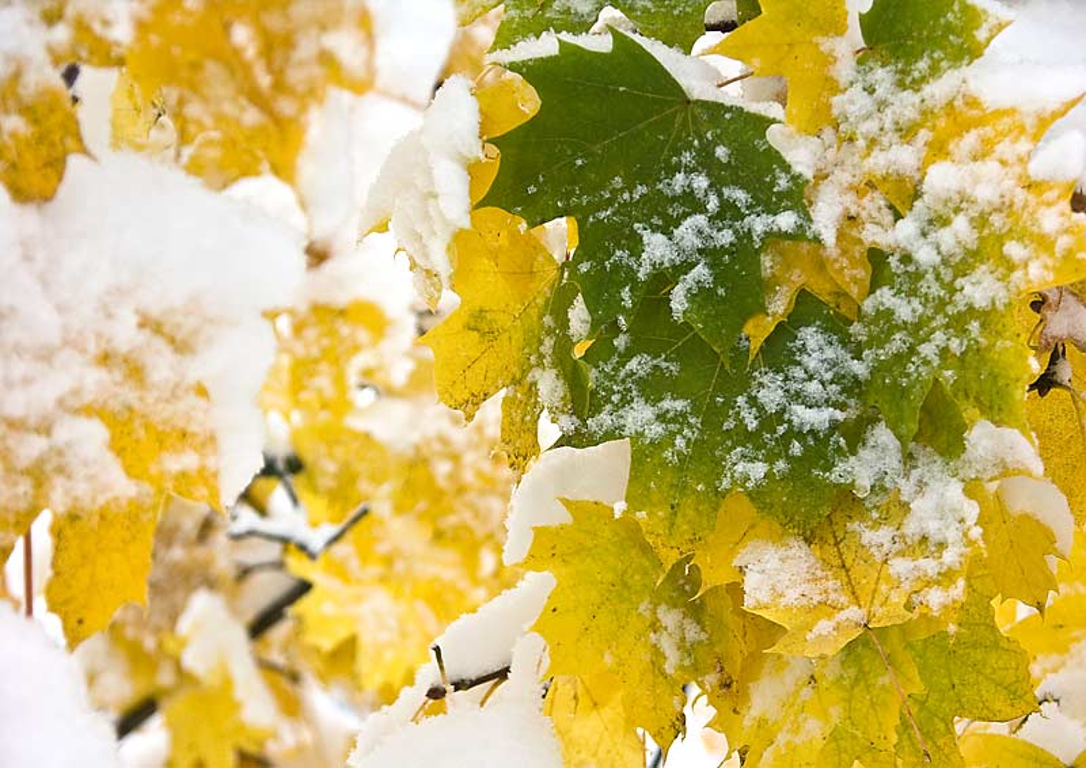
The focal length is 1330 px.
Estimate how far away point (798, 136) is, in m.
0.405
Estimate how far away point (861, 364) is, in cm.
40.1
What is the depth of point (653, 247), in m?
0.404
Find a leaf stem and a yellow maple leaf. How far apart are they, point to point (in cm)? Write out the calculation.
Leaf stem: pixel (900, 694), depth ≈ 41.7 cm
Yellow maple leaf: pixel (634, 618), depth ≈ 44.2 cm
Gap across the image ≈ 8.4 cm
Depth gap = 44.2 - 41.7 = 2.5 cm
Total distance = √(gap across the image² + depth gap²) = √(8.4² + 2.5²) = 8.8 cm
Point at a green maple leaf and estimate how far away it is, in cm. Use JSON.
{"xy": [649, 185], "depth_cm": 40.9}
